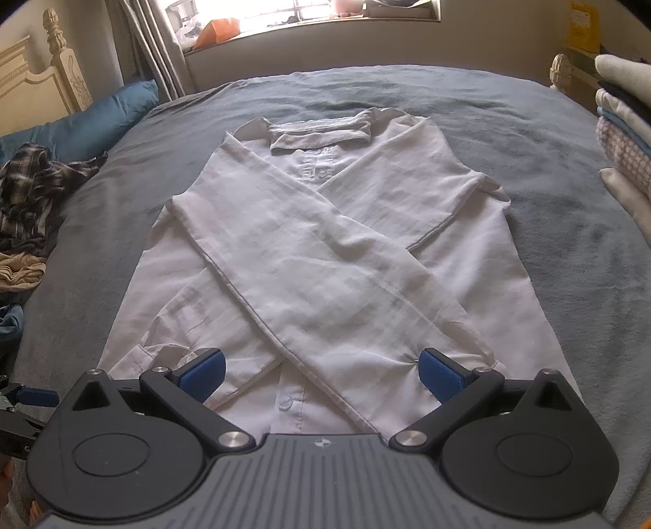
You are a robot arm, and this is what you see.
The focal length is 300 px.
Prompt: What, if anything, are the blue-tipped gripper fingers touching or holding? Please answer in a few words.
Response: The white shirt's fabric.

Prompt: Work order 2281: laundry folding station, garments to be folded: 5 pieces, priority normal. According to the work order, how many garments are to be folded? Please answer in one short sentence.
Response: The work order specifies 5 pieces to be folded.

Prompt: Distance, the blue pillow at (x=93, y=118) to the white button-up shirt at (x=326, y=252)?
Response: Roughly 37.4 in

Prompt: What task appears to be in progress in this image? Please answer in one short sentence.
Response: A garment appears to be in the process of being folded.

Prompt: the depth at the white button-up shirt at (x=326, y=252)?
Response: Roughly 10.8 in

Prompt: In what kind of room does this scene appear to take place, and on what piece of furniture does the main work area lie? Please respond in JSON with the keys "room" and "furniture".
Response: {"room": "bedroom", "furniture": "bed"}

